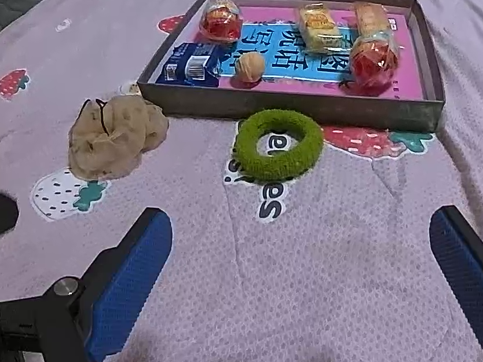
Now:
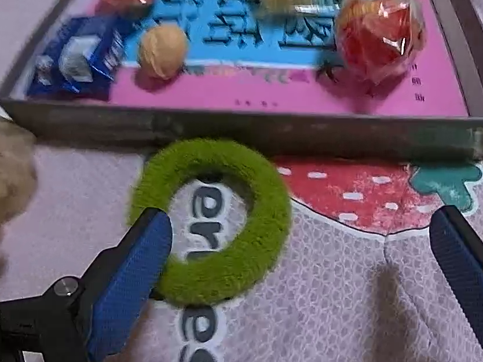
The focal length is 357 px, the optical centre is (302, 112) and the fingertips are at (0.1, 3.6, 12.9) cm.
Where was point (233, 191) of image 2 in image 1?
[292, 137]
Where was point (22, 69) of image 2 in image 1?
[154, 69]
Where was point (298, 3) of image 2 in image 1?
[329, 46]
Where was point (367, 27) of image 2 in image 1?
[365, 55]
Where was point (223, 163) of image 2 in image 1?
[288, 120]
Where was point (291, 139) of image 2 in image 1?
[323, 114]
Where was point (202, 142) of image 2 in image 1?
[276, 110]
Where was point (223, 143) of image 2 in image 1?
[288, 111]
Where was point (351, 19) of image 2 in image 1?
[357, 52]
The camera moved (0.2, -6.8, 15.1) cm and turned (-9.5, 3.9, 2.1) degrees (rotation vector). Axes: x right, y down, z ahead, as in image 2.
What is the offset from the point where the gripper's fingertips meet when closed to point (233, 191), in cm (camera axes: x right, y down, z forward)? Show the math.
Same point in image 1: (292, 137)
Lens distortion: small
Without the rotation = (292, 137) rotated by (9.5, -3.9, -2.1) degrees = (267, 78)
Parallax in y = 78 - 191 = -113 px
Pixels from centre = 78 - 112 = -34 px
Depth = (focal length * move down - pixels from centre * move ahead) / parallax = (357 * (-6.8) - (-34) * 15.1) / (-113) = (-2427.6 - (-513.4)) / (-113) = -1914.2 / (-113) = 16.9 cm
Right of the camera ≈ -3.4 cm
Down from the camera ≈ 3.9 cm
From the fingertips = (right, down, depth) - fingertips = (-3.4, 3.9, 16.9) - (0.1, 3.6, 12.9) = (-3.5, 0.3, 4.0) cm
Is that point where the fingertips would close? no
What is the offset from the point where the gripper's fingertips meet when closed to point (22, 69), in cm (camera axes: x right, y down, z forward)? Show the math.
Same point in image 1: (154, 69)
Lens distortion: too large to triangulate
Estimated depth ≈ 18.8 cm
Right of the camera ≈ -19.3 cm
Down from the camera ≈ -3.0 cm
From the fingertips = (right, down, depth) - fingertips = (-19.3, -3.0, 18.8) - (0.1, 3.6, 12.9) = (-19.4, -6.6, 5.9) cm
Is that point where the fingertips would close? no
